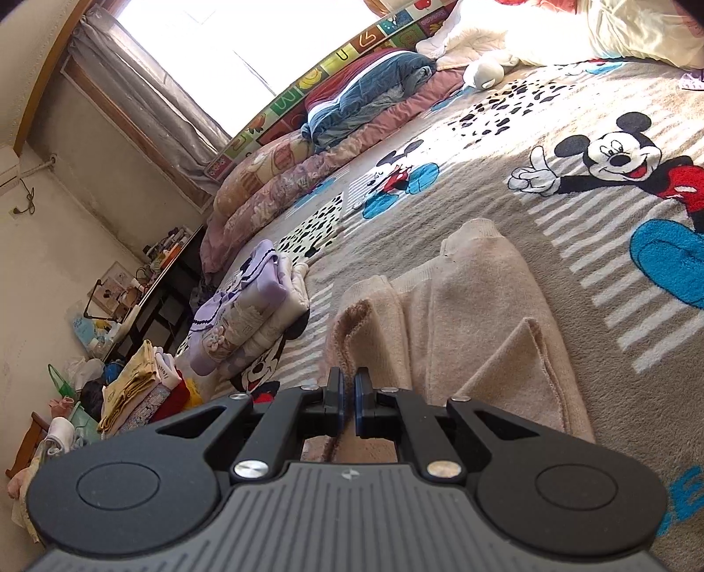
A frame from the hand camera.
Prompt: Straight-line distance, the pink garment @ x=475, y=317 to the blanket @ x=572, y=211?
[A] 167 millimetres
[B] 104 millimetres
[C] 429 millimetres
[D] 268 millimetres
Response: [A] 167 millimetres

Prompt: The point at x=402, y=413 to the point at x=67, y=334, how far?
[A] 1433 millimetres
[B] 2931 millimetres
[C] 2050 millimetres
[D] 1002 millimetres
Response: [C] 2050 millimetres

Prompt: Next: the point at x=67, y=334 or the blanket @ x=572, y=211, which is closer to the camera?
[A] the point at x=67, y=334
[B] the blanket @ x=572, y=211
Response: [B] the blanket @ x=572, y=211

